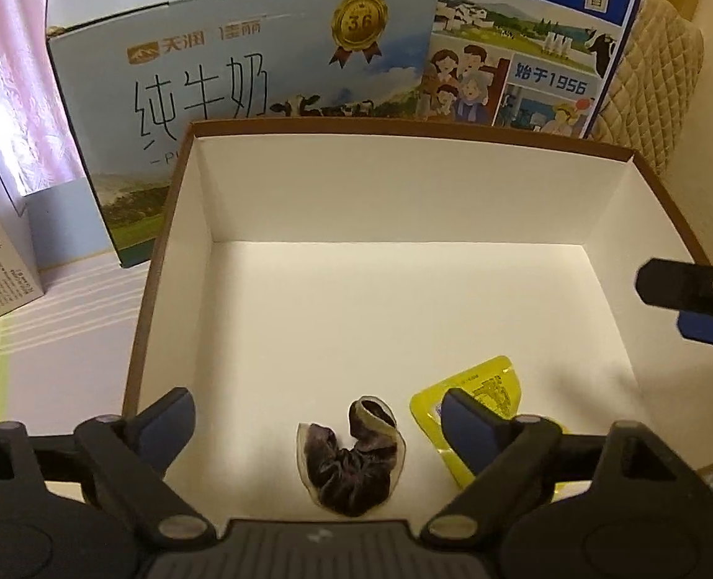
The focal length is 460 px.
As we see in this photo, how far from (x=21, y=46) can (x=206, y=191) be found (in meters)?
1.062

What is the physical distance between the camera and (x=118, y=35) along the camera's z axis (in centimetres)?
20.7

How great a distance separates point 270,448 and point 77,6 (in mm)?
305

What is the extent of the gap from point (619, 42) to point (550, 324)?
279mm

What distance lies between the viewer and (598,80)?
38.3cm

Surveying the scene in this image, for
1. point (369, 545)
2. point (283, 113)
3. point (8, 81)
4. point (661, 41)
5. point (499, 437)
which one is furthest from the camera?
point (8, 81)

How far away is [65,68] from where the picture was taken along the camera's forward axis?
0.662 feet

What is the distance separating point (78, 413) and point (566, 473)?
0.980 feet

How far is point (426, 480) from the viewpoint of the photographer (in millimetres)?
272

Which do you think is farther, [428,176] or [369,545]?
[428,176]

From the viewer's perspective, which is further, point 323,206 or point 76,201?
point 76,201

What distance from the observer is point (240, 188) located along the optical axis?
0.323m

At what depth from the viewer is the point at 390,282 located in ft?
1.193

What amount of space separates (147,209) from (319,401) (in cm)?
18.5

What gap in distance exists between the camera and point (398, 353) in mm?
327

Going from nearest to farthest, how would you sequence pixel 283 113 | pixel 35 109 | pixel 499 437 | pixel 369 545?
pixel 369 545 < pixel 499 437 < pixel 283 113 < pixel 35 109

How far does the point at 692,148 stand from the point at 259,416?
93.6 centimetres

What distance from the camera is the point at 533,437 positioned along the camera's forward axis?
0.091 metres

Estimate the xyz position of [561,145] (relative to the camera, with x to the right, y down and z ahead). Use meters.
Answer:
(0.158, -0.108, 0.317)

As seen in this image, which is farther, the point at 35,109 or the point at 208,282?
the point at 35,109

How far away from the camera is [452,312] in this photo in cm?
35.2

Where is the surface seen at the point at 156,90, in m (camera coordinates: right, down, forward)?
(-0.122, -0.123, 0.248)

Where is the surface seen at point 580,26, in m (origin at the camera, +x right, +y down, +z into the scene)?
(0.213, -0.241, 0.343)
